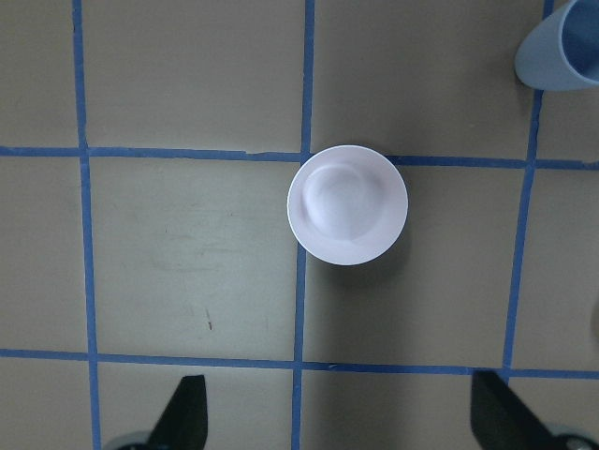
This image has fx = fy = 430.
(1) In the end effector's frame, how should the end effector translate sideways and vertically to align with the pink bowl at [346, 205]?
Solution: 0.034 meters to the right / 0.045 meters up
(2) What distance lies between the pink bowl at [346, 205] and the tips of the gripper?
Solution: About 0.322 meters
